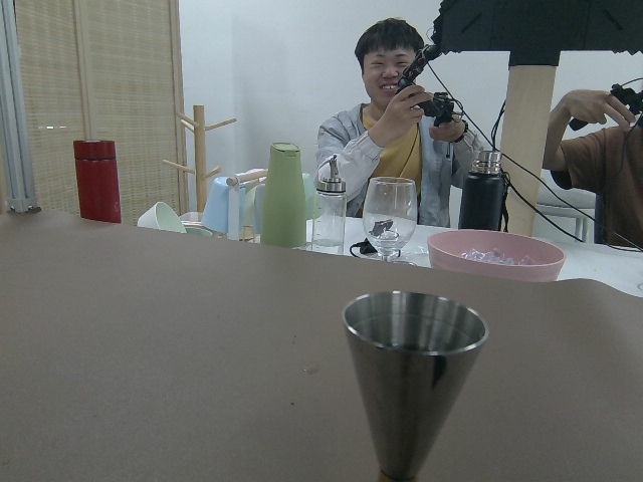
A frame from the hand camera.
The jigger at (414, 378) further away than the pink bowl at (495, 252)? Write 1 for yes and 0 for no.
0
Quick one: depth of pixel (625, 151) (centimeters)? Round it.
I'd estimate 132 centimeters.
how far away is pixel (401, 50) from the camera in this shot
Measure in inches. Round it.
It's roughly 50 inches from the lens.
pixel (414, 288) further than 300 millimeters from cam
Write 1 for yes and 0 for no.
1
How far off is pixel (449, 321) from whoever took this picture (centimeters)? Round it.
Pixel (449, 321) sits about 17 centimeters away.
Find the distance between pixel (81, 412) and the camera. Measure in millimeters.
Close to 282 millimeters.
